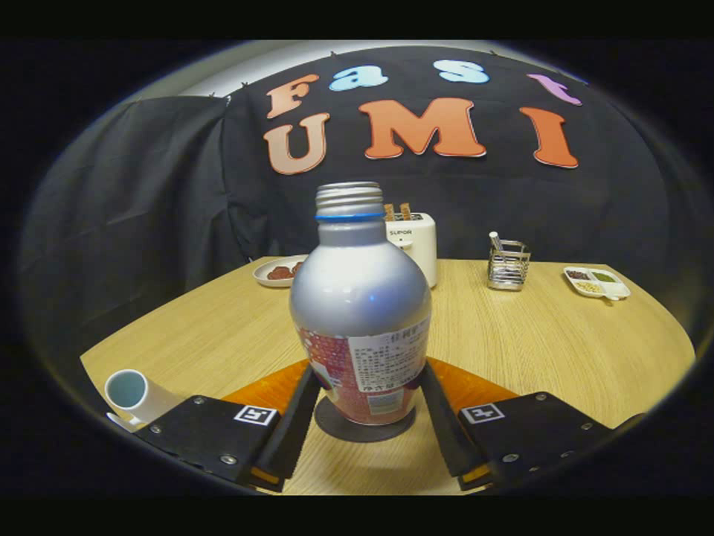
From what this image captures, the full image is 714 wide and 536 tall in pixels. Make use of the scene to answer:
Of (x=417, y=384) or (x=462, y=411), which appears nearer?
(x=462, y=411)

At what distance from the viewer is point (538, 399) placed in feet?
0.206

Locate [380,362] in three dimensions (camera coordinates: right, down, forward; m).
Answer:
(0.010, 0.049, 0.101)

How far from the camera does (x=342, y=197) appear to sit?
0.095 m

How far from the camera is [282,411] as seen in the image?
3.29 inches

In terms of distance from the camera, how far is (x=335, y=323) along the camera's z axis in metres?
0.093

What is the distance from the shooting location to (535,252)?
0.657 meters

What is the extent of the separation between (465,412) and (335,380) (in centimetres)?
6.8

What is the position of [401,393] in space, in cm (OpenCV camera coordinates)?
(2.5, 8.3, 11.9)

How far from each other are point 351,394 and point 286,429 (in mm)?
52

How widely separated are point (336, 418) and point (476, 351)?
20.3 centimetres

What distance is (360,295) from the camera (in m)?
0.092

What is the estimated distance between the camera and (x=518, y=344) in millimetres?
268

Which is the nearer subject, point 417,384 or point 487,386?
point 487,386

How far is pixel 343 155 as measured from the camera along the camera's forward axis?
753 mm

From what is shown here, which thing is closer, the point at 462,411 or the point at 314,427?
the point at 462,411

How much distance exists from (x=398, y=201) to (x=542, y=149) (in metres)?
0.577
